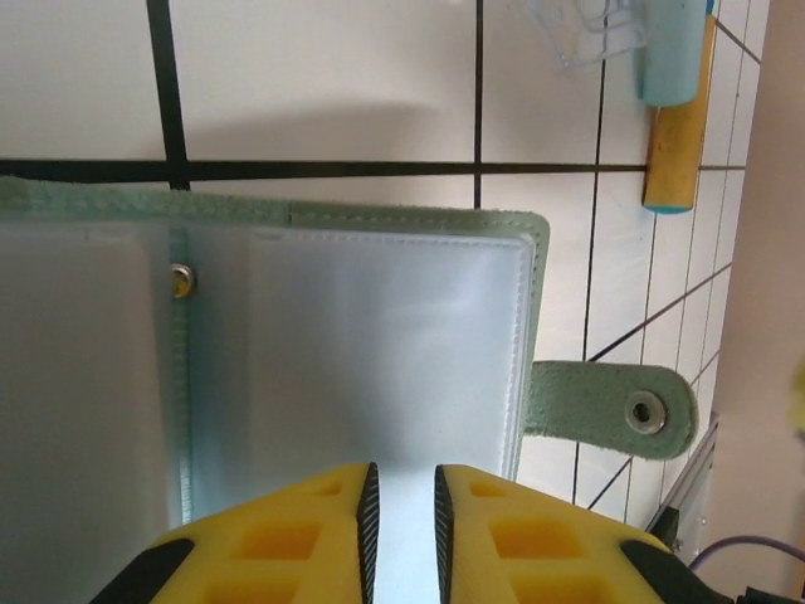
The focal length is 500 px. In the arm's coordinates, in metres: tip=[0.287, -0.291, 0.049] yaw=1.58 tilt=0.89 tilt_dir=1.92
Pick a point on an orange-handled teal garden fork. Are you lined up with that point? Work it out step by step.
Orange-handled teal garden fork: pixel (673, 127)
Spot straight below the gripper: (370, 468)
Gap right in the picture ≈ 0.244 m
Gap up in the picture ≈ 0.093 m
Picture right, in the arm's axes = (cos(yaw), sin(yaw)) = (cos(1.58), sin(1.58)) = (-0.009, 1.000)
Picture up, in the arm's axes = (-sin(yaw), cos(yaw)) = (-1.000, -0.009)
Move = gap right · picture right + gap up · picture up = 0.244 · (-0.009, 1.000) + 0.093 · (-1.000, -0.009) = (-0.095, 0.243) m
Target = tip + move = (0.287, -0.291) + (-0.095, 0.243) = (0.192, -0.048) m
Length of the move = √((-0.095)² + 0.243²) = 0.261 m
Lined up (within 0.02 m)? 0.261 ≥ 0.02, so no
